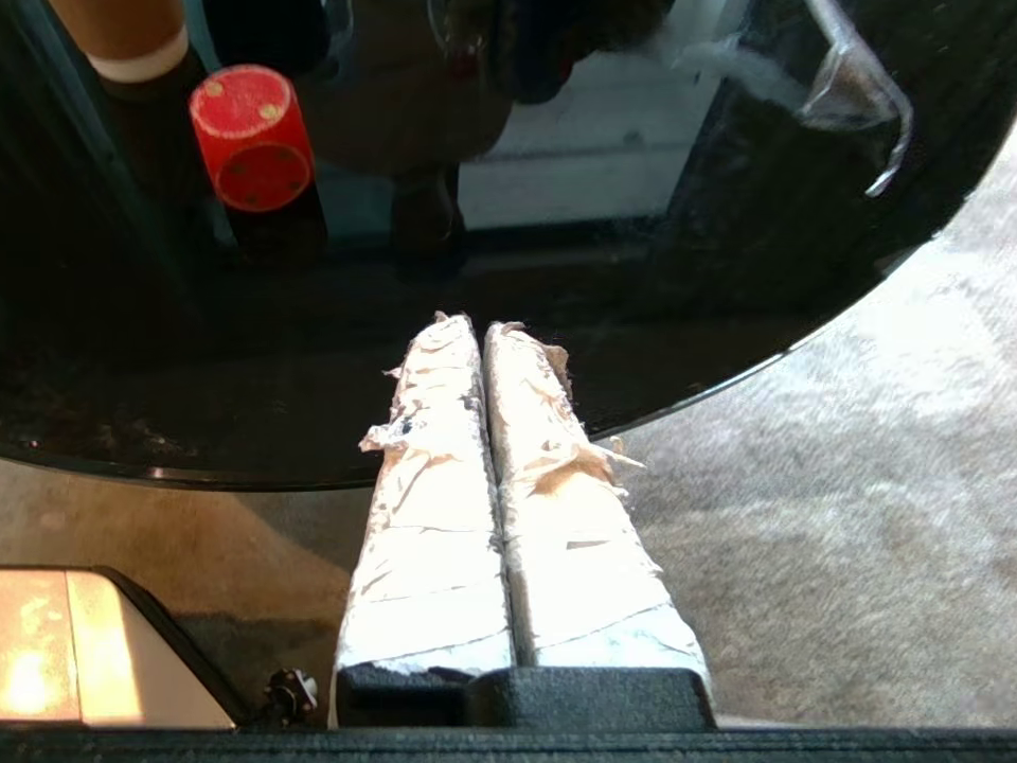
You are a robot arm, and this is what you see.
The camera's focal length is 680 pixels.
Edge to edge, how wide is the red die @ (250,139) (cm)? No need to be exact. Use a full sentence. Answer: The width across the red die @ (250,139) works out to 5cm.
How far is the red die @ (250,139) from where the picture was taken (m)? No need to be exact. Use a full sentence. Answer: The red die @ (250,139) lies at roughly 0.29m from the camera.
